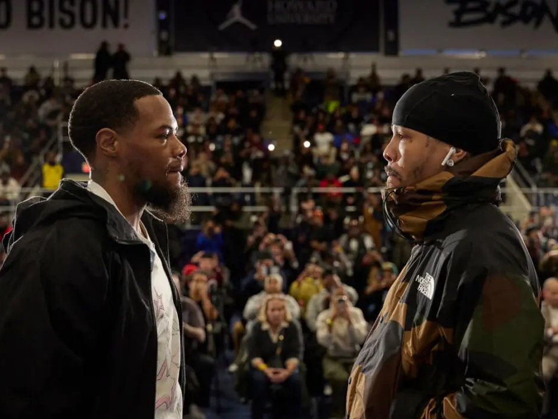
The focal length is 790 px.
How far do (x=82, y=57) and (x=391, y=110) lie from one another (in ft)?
23.9

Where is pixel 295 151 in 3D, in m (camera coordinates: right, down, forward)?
(0.30, -1.05, 14.41)

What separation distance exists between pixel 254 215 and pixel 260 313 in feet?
16.9

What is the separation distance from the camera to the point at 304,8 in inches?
698

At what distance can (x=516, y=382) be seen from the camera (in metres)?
1.76

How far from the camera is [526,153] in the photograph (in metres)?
14.8

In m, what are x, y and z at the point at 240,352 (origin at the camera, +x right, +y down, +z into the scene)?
(-0.36, 1.32, 7.32)

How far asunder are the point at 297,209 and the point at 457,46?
8227 mm

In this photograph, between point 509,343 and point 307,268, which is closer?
point 509,343

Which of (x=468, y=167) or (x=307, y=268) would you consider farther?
(x=307, y=268)

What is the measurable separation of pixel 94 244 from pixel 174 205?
1.21ft

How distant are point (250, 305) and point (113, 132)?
5962mm

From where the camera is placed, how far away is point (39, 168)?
14737 millimetres

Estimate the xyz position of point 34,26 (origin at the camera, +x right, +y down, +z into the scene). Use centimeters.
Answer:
(-564, -422, 1834)

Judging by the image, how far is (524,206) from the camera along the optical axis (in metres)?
13.1

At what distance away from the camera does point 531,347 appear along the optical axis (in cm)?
180

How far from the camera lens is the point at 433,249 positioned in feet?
6.72

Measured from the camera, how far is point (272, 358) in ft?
23.4

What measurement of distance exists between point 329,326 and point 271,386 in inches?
31.2

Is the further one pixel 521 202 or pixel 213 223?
pixel 521 202

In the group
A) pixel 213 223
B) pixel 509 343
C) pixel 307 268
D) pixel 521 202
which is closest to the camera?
pixel 509 343

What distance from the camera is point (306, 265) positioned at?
9.58 meters

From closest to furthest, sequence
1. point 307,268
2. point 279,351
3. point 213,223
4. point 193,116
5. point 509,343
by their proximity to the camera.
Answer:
1. point 509,343
2. point 279,351
3. point 307,268
4. point 213,223
5. point 193,116
